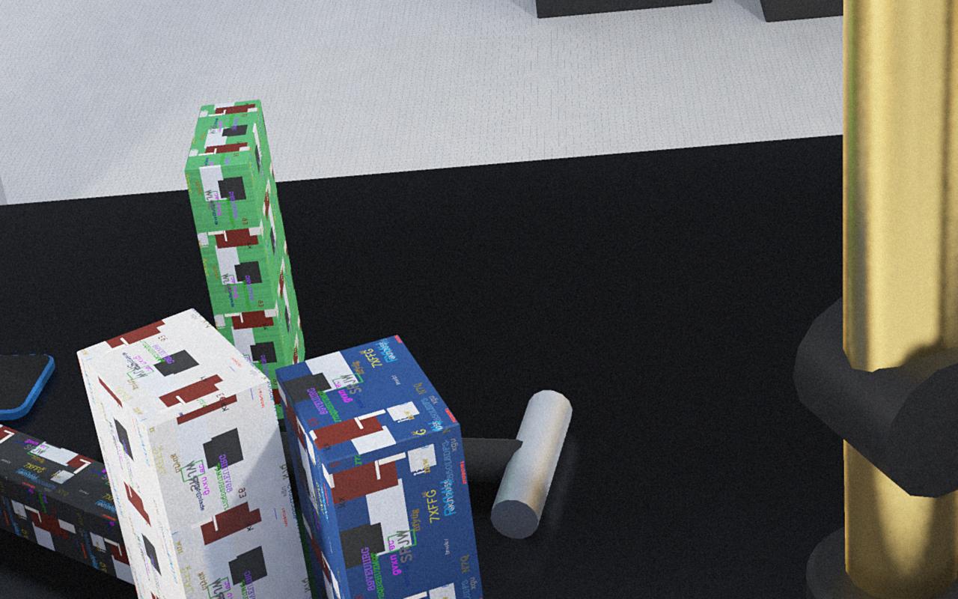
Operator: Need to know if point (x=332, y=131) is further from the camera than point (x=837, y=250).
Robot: yes
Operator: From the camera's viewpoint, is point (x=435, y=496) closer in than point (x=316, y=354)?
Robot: yes
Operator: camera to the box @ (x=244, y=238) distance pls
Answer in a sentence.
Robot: The range from the camera to the box @ (x=244, y=238) is 1.107 m.
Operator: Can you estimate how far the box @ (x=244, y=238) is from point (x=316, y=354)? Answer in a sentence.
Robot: Taking depth into account, point (x=316, y=354) and the box @ (x=244, y=238) are 0.158 m apart.
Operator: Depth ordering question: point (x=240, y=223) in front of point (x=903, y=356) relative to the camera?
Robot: no
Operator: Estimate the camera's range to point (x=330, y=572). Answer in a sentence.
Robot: The camera is separated from point (x=330, y=572) by 0.940 m.
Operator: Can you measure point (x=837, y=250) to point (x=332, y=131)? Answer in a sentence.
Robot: A straight line from point (x=837, y=250) to point (x=332, y=131) would be 1.890 m long.
